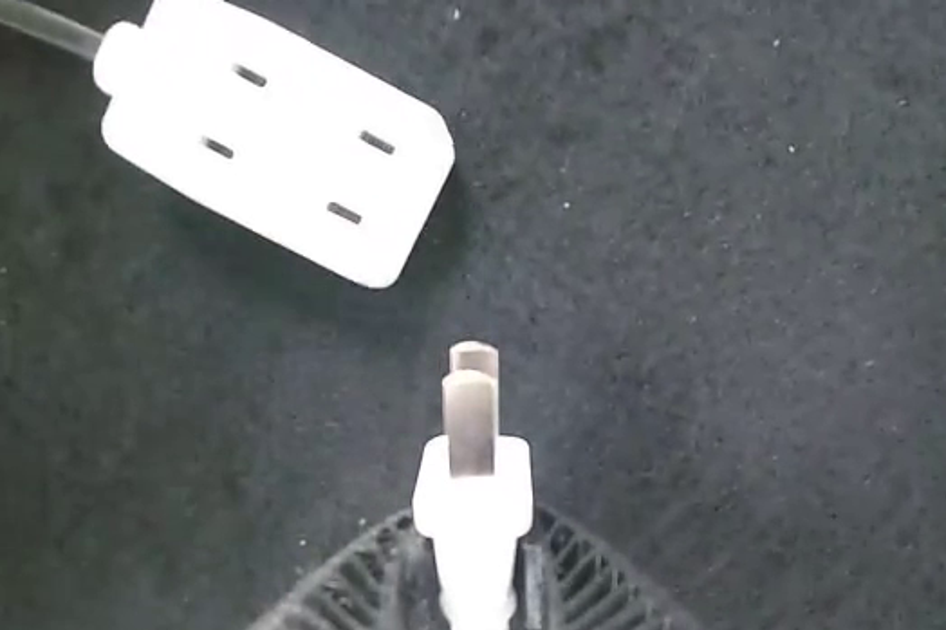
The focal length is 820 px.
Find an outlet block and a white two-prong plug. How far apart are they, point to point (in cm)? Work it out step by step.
Outlet block: at (271, 136), depth ~ 12.6 cm
White two-prong plug: at (475, 486), depth ~ 11.3 cm
Gap across the image ~ 6.2 cm
Depth gap = 12.6 - 11.3 = 1.3 cm
Total distance = sqrt(gap across the image**2 + depth gap**2) = sqrt(6.2**2 + 1.3**2) = 6.3 cm
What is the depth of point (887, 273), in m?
0.153
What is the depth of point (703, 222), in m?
0.151
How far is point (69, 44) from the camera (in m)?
0.142
